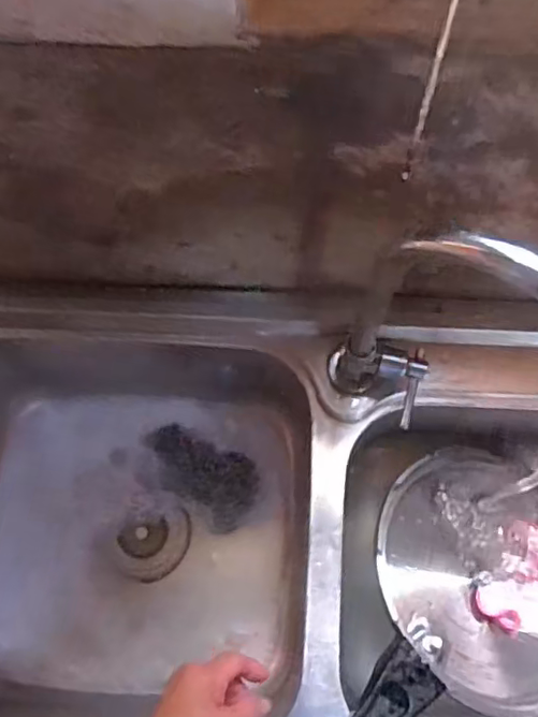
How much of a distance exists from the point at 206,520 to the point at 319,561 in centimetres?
20.9

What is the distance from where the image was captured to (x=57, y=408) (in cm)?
77.1

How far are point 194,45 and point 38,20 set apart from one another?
77 millimetres

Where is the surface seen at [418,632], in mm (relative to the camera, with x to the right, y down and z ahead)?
(143, 265, 573)

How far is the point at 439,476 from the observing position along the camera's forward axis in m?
0.67

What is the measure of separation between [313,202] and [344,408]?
208 mm

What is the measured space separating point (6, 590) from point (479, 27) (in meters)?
0.71

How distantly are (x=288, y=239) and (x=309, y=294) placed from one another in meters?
0.09

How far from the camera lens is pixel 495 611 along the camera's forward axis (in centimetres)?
61.7

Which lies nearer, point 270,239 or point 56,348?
point 270,239

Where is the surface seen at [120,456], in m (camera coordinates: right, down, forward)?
(-0.174, 0.119, 0.733)

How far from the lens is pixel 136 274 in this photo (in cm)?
58.9

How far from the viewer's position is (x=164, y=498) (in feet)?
2.39

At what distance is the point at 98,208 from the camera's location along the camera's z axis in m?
0.50

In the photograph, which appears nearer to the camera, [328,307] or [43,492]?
[328,307]

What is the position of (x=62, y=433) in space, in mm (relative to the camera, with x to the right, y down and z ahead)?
(-250, 95, 764)

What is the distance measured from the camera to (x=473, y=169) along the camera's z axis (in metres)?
0.41

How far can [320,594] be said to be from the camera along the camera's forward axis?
21.25 inches

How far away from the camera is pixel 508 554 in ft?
2.11

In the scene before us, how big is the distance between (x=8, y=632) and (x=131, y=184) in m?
0.52

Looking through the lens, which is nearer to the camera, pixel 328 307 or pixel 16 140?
pixel 16 140

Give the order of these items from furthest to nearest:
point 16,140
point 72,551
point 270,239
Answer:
point 72,551, point 270,239, point 16,140

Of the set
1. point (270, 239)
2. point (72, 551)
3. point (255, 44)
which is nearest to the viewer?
point (255, 44)
